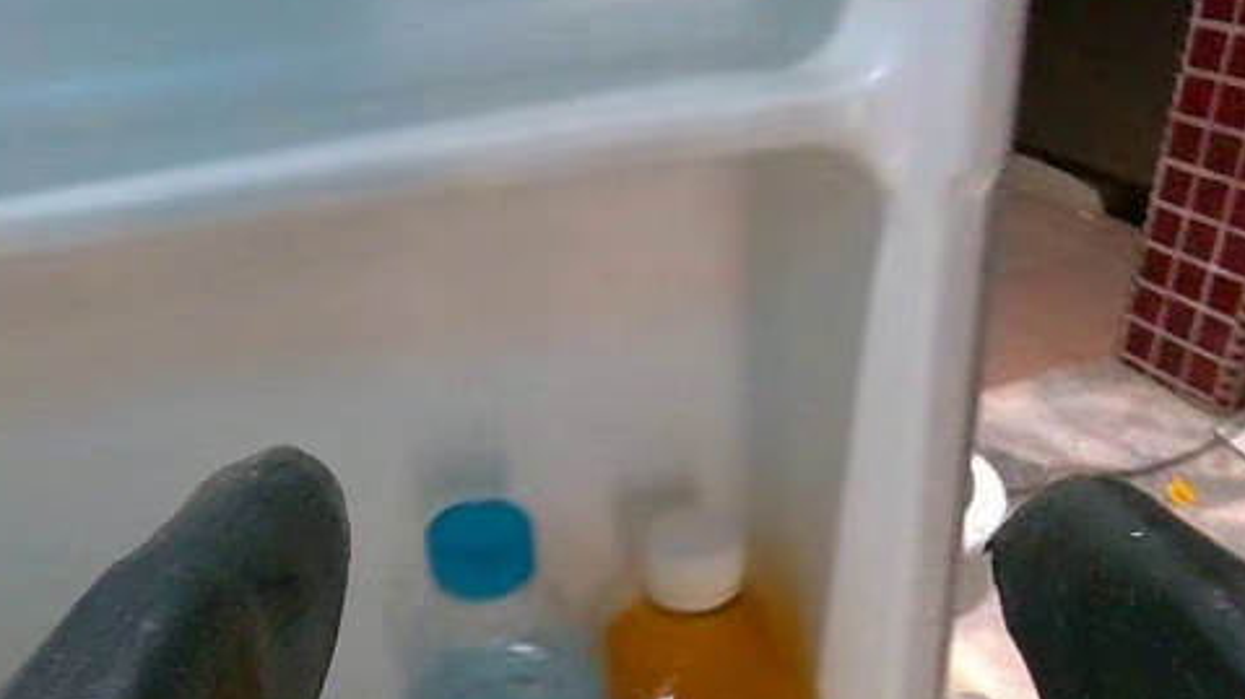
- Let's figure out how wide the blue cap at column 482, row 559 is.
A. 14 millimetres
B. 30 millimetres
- B.
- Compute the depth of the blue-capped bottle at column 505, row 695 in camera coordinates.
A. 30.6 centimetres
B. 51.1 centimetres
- A.
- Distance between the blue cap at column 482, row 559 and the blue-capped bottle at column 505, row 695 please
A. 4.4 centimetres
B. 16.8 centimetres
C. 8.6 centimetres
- A.
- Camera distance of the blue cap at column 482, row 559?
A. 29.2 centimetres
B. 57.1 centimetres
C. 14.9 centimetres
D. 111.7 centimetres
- A.
